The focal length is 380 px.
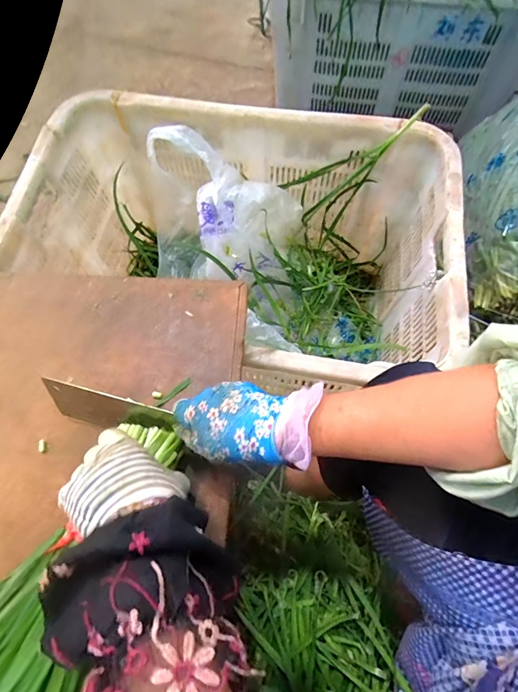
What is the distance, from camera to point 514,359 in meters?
0.274

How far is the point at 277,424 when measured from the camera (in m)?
0.305

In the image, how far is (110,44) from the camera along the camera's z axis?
1226 mm

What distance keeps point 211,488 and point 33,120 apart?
47.58 inches

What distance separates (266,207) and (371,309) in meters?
0.346

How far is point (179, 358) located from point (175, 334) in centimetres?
3.2

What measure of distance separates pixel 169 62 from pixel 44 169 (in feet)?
2.608

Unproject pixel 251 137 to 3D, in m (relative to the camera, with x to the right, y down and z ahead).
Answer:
(-0.012, -0.355, 0.676)

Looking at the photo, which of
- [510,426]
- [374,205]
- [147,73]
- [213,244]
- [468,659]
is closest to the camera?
[510,426]

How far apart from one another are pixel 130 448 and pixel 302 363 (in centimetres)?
22.9

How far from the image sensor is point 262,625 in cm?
48.5

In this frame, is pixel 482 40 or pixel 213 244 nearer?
pixel 213 244

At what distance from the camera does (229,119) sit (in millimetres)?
650

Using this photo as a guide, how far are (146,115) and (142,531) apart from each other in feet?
2.267

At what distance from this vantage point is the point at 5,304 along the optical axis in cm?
49.5

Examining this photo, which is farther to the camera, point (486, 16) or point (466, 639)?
point (486, 16)

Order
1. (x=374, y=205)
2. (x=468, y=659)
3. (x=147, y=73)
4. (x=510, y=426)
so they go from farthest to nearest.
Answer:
(x=147, y=73) > (x=374, y=205) > (x=468, y=659) > (x=510, y=426)

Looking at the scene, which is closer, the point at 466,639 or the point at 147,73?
the point at 466,639

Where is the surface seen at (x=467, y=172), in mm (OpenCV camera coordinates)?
(413, -340, 766)

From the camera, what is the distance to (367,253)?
0.861 m

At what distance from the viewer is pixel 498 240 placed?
640mm

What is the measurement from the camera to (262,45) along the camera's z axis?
1.229 metres

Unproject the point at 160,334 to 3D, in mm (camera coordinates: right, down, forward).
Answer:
(-119, -12, 468)
